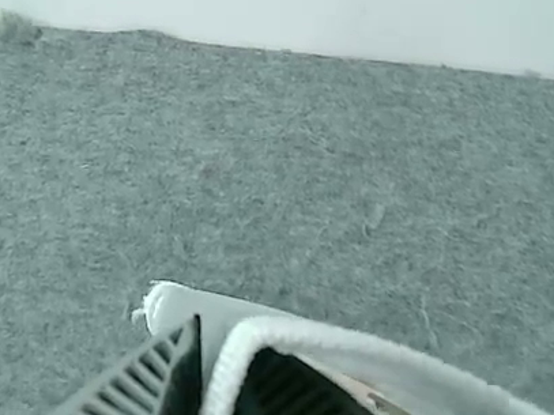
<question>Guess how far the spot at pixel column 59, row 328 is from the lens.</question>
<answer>29.4 centimeters</answer>
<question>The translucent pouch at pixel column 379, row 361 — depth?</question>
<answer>13.9 centimeters</answer>
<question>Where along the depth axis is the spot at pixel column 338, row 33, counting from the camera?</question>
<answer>41.9 centimeters</answer>
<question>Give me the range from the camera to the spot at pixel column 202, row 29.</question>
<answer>42.3 centimeters</answer>
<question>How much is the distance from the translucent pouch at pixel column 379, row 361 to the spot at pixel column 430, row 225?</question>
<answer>21.5 centimeters</answer>
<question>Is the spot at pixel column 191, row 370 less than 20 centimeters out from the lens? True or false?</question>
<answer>true</answer>
